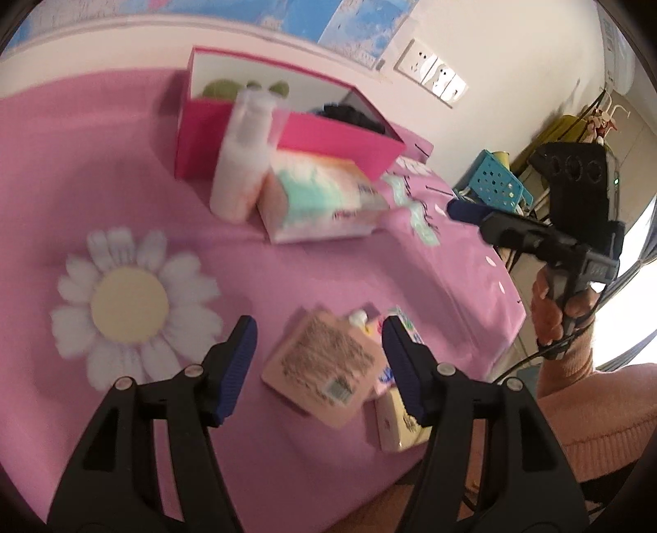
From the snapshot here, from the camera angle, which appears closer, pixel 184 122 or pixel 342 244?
pixel 184 122

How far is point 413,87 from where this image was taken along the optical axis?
44.3 cm

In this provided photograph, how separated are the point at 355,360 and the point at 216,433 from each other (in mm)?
105

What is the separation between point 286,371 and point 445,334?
0.204m

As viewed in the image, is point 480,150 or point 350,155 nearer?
point 350,155

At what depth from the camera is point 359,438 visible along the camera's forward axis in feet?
0.511

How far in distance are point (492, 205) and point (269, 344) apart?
3.033 ft

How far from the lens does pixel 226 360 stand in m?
0.076

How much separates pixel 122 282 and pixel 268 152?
0.148m

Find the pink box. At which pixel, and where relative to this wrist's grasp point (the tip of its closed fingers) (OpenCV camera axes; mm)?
[337,143], offset (21, -162, 128)

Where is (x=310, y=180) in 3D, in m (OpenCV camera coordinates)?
(-0.007, -0.068, 0.212)

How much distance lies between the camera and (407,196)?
41.7 cm

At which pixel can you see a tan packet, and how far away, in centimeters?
[324, 365], 15.7 centimeters

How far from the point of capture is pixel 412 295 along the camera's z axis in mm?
274

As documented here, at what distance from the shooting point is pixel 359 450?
0.489ft

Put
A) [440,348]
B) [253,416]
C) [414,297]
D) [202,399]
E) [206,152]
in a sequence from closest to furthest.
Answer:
[202,399] → [253,416] → [206,152] → [440,348] → [414,297]

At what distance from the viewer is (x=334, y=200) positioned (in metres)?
0.216

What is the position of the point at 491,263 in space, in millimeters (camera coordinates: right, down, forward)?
(371, 9, 451)

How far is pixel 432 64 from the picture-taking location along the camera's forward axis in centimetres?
38.8
